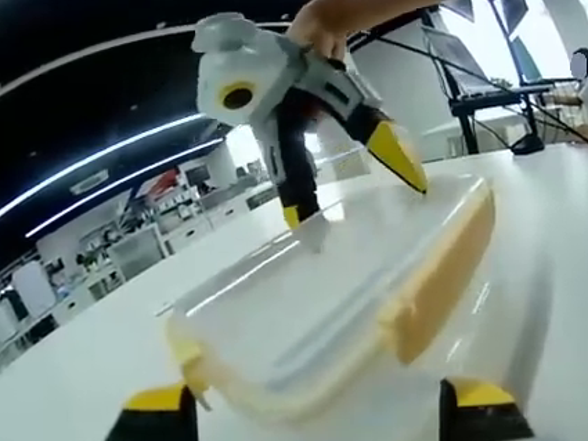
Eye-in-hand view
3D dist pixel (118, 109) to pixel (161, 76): 0.78 m
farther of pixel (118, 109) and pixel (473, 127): Pixel (118, 109)
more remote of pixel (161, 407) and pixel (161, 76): Pixel (161, 76)
